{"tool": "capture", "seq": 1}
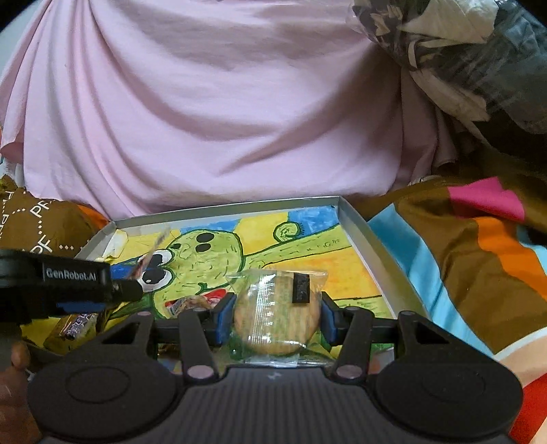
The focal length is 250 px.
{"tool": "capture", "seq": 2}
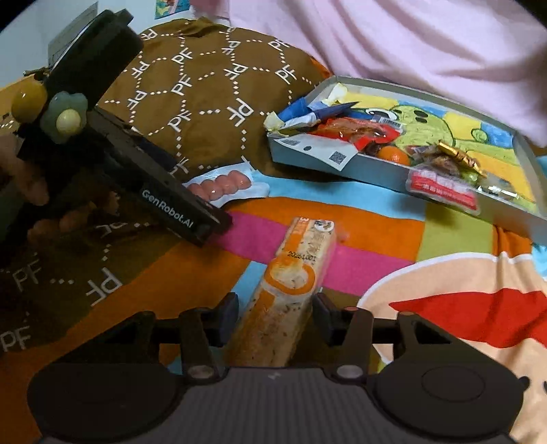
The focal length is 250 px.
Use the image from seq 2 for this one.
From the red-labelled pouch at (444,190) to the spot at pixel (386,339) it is 142 mm.
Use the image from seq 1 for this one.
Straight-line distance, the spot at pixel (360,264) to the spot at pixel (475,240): 121 mm.
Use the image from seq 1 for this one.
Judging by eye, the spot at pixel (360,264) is 246 mm from the camera.
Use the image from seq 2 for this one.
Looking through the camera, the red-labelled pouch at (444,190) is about 164 mm away.
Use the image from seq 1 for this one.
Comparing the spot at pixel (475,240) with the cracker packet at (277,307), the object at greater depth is the spot at pixel (475,240).
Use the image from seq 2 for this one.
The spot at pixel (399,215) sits 206 mm from the camera.
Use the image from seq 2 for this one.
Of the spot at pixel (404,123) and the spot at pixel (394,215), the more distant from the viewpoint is the spot at pixel (404,123).
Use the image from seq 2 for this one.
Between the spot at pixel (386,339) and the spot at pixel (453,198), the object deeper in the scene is the spot at pixel (453,198).
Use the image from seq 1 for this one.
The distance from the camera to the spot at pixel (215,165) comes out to 352 mm.
